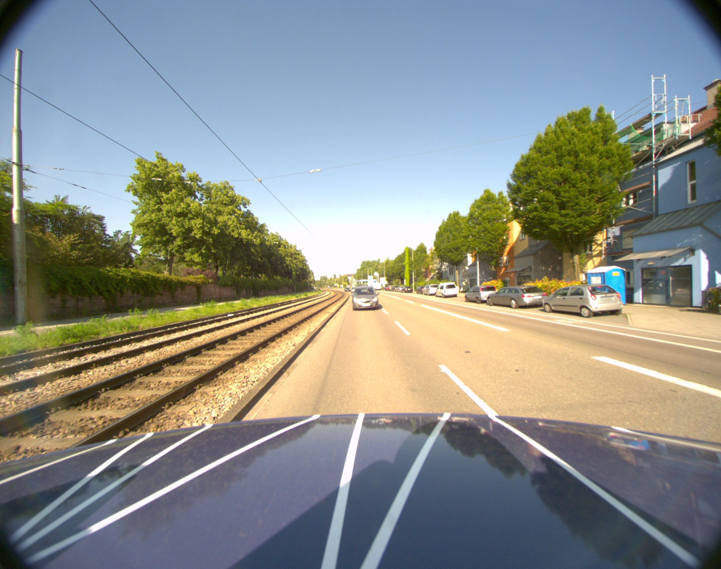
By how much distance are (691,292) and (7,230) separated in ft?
100

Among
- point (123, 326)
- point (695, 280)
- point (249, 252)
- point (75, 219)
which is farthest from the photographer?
point (249, 252)

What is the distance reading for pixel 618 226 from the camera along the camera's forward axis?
55.5 ft

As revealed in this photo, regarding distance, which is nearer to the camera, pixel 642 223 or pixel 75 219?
pixel 642 223

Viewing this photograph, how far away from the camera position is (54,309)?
1227 cm

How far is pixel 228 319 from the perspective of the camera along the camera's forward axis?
13.9 meters

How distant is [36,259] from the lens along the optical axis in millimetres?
11786

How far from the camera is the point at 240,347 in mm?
7747

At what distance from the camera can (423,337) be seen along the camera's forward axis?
787 cm

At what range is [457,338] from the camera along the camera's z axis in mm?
7550

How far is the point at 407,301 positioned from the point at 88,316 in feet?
74.2

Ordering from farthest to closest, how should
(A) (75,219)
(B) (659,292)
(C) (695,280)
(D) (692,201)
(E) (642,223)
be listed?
(A) (75,219) > (E) (642,223) > (D) (692,201) > (B) (659,292) > (C) (695,280)

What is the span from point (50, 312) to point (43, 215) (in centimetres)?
1500

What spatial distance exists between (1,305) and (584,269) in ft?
113

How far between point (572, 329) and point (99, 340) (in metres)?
16.0

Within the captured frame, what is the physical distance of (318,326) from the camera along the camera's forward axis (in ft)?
35.9

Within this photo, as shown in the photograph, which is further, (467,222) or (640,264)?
(467,222)

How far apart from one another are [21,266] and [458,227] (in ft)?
132

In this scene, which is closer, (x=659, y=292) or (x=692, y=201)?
(x=659, y=292)

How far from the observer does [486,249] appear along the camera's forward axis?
91.8 ft

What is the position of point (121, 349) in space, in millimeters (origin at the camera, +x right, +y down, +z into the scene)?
(-7273, 1890, 7645)

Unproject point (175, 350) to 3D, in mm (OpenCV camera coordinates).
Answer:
(-5544, 1879, 7514)

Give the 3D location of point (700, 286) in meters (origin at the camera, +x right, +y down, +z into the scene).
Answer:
(15.67, -0.02, 11.73)
